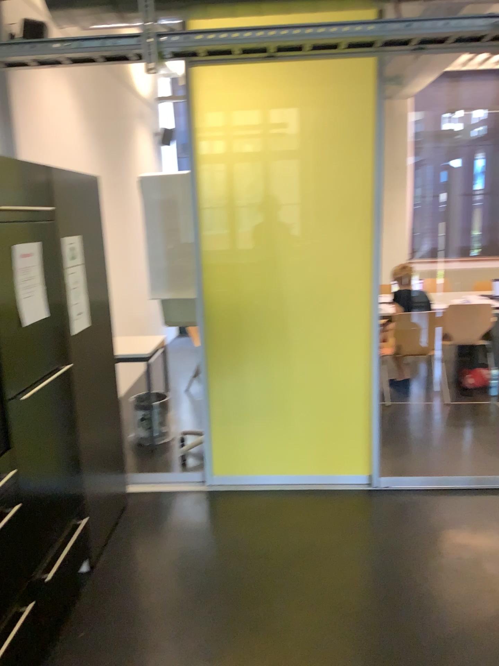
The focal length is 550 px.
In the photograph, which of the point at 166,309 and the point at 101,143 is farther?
the point at 101,143

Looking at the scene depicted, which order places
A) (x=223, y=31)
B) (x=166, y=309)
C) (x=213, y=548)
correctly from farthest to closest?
(x=166, y=309) > (x=213, y=548) > (x=223, y=31)

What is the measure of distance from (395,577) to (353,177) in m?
2.04

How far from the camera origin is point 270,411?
3.37 meters

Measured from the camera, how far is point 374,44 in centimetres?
228

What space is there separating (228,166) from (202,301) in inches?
30.7

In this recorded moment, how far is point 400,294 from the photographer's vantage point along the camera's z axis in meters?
4.61

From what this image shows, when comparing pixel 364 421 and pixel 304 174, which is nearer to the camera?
pixel 304 174

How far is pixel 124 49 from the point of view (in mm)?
2318

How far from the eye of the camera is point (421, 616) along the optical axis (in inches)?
89.4

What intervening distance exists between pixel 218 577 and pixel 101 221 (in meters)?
2.54

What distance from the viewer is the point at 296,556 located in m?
2.70

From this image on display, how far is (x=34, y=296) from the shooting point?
213cm

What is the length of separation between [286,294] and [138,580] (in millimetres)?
1681

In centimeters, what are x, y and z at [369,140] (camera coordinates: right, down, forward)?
(66, -100, 300)

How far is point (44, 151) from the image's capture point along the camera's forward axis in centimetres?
369

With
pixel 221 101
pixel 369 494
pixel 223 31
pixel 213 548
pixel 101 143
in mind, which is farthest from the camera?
pixel 101 143

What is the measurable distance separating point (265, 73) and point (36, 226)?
1.58 m

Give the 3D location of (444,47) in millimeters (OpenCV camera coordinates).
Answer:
(834, -1185, 2348)

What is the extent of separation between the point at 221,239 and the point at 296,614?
1941 millimetres

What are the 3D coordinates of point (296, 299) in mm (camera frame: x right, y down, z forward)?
(279, -154, 3219)

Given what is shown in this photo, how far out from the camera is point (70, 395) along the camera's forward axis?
2484mm

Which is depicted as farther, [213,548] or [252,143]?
[252,143]
